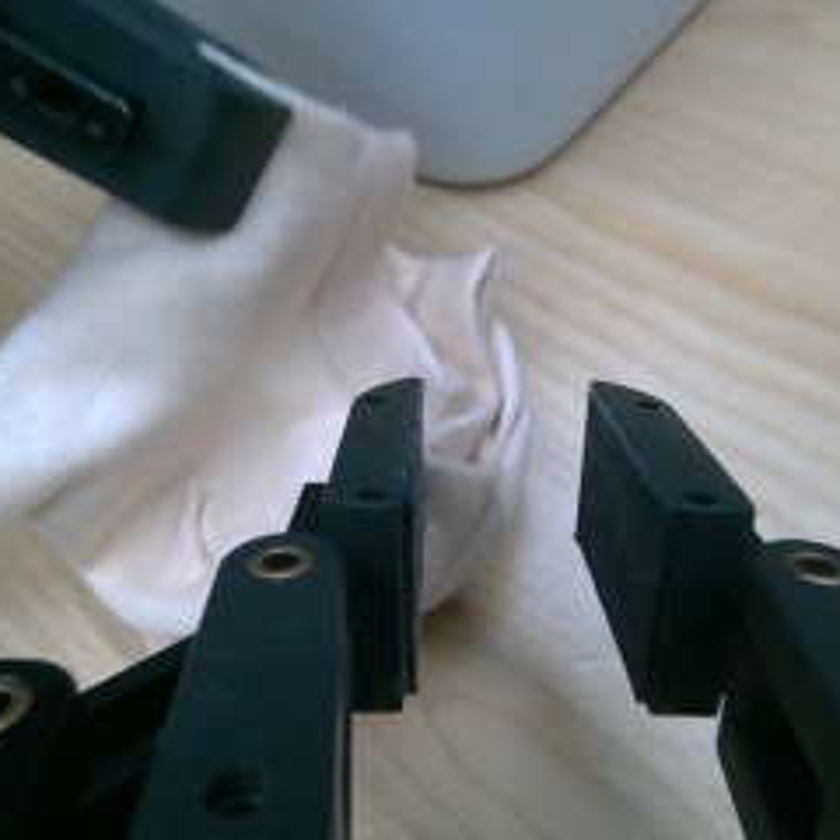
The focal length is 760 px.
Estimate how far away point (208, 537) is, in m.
0.11
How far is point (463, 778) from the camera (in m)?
0.12
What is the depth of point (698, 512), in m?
0.07
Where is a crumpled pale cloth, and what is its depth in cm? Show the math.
Pixel: (229, 421)
Edges: (122, 620), (390, 244)
Size in pixels = √((390 − 122)² + (620 − 244)²) = 462 px
Physical size ≈ 7.3 cm
Depth = focal length × physical size / size in pixels = 760 × 7.3 / 462 = 12.0 cm
